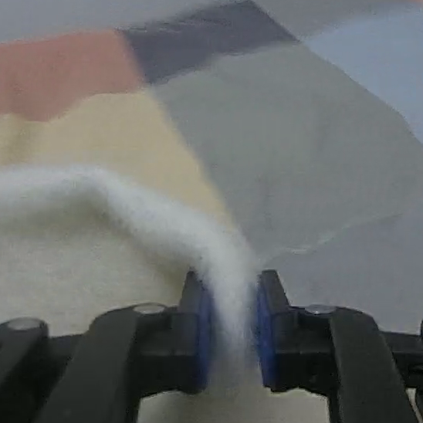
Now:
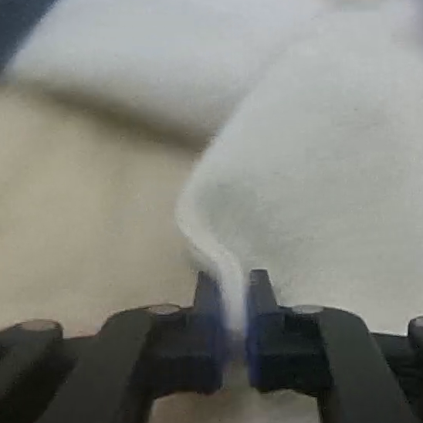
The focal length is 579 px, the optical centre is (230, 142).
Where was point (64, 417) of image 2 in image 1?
on the gripper
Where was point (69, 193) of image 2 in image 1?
out of view
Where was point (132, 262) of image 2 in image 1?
out of view
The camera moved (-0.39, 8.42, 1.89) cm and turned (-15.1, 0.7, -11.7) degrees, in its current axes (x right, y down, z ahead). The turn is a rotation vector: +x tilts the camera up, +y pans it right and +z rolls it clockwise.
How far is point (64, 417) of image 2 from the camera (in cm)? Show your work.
In image 1: it moves with the camera, so can't triangulate
Depth by eye ≈ 6.2 cm
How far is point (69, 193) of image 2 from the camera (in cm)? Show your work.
In image 1: out of view, so can't triangulate
Depth by eye ≈ 19.1 cm
